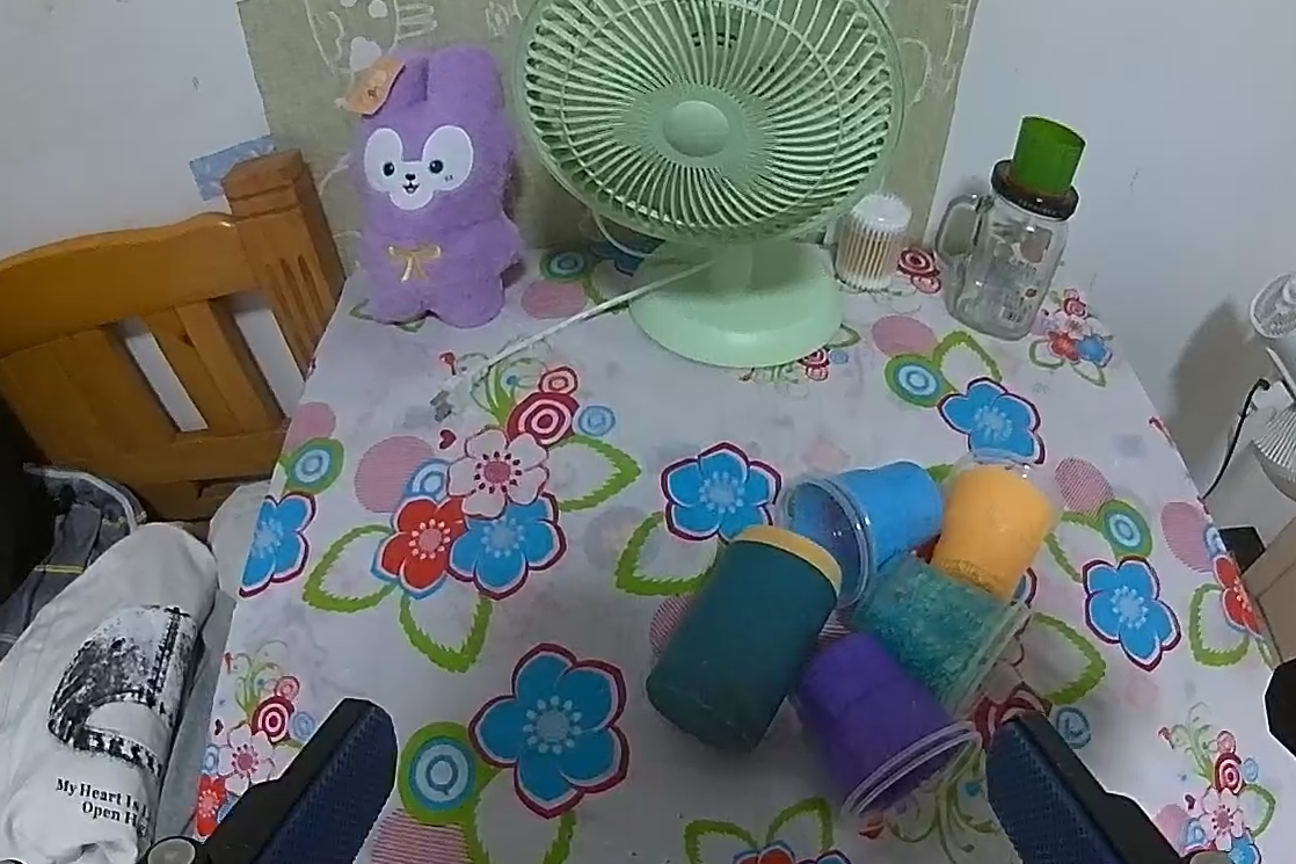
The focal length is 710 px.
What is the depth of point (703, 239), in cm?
43.4
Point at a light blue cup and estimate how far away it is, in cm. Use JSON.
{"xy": [872, 512], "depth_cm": 37.5}
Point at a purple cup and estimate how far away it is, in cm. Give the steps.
Position in the image: (883, 720)
Edge pixels: (823, 766), (913, 676)
Apparent size = √((913 − 823)² + (766 − 676)²) = 127 px
Actual size ≈ 6.1 cm
Distance from the camera = focal length × actual size ÷ apparent size = 710 × 6.1 ÷ 127 = 34.1 cm
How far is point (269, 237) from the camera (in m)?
0.516
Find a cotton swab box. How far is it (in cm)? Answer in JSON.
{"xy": [872, 239], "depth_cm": 55.5}
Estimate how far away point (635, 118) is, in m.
0.340
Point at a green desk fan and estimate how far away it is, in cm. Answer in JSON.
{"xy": [715, 135], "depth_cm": 33.7}
